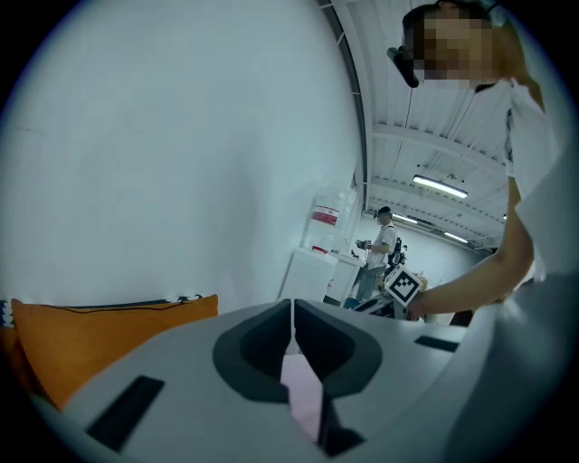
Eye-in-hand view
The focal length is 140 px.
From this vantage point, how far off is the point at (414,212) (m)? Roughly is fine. 3.60 m.
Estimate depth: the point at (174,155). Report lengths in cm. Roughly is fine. 26 cm.
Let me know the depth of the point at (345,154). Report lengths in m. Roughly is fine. 1.36 m.
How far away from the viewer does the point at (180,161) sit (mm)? 275 mm.
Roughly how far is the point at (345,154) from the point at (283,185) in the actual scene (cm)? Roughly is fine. 116 cm.
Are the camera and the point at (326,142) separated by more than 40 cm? Yep.
